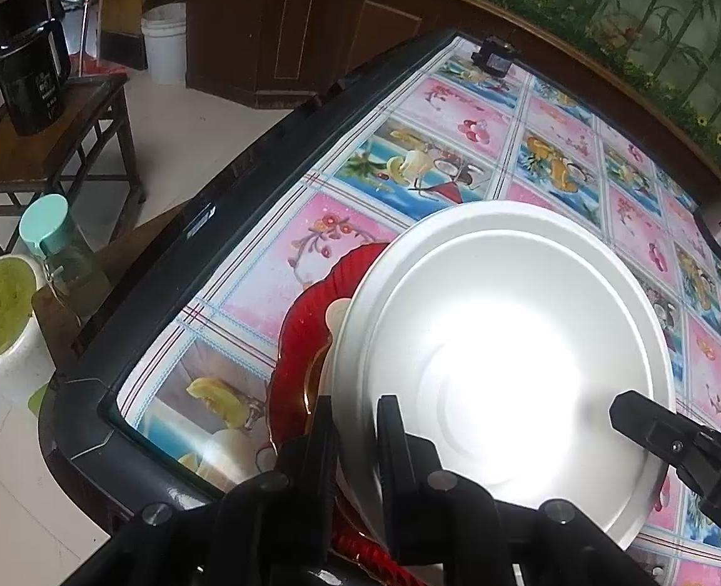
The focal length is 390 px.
- farther of the table at 161,272 and the red plate at 299,347: the table
- closer one (the green-lidded bottle at 49,234, the large white plate at 499,378): the large white plate
- closest between the spot at pixel 115,121 and the spot at pixel 416,278: the spot at pixel 416,278
